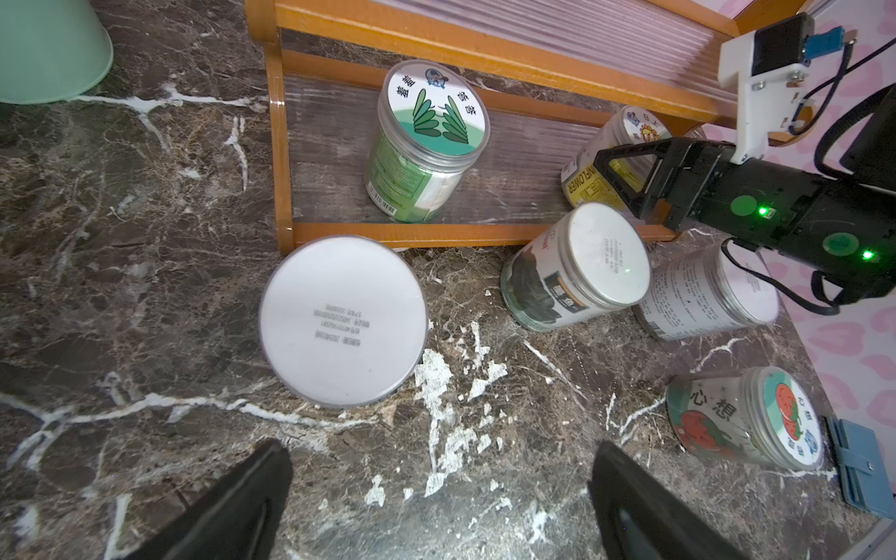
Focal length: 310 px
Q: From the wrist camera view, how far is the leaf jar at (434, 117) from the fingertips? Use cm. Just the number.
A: 20.0
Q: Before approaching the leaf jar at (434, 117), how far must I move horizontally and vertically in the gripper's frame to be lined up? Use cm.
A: left 0.3 / up 8.3
